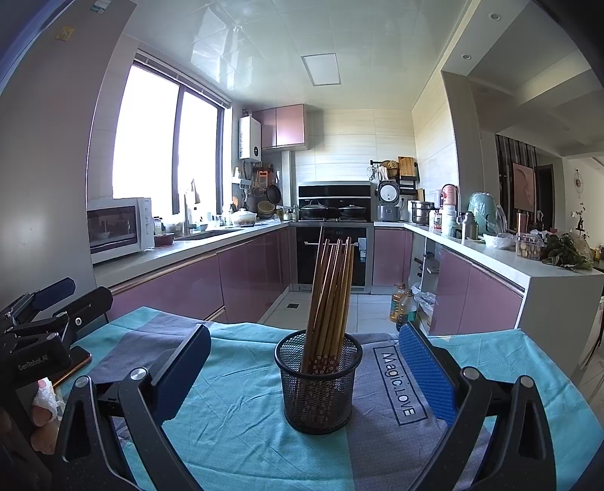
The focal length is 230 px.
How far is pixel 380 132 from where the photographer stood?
2.638 meters

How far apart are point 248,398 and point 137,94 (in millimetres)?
2039

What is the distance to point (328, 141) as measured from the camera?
2.818 metres

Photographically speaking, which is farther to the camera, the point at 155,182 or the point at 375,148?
the point at 375,148

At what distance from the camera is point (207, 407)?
24.4cm

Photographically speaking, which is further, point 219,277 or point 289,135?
point 289,135

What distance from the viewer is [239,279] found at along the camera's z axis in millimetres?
1496

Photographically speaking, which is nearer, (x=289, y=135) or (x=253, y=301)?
(x=253, y=301)

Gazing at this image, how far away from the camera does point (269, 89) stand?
2.075 metres

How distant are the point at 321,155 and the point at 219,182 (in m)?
1.379

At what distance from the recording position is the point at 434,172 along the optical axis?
6.668 ft

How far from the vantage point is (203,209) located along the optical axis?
220.4cm

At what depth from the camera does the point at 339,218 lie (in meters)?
2.588

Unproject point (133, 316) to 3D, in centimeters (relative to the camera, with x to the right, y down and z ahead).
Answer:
(-43.2, 13.8, 46.6)

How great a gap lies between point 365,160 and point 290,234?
4.642ft

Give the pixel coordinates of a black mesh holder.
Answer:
(318, 382)

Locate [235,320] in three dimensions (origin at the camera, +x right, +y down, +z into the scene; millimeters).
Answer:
(-441, 373, 1433)

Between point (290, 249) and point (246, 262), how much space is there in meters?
1.094
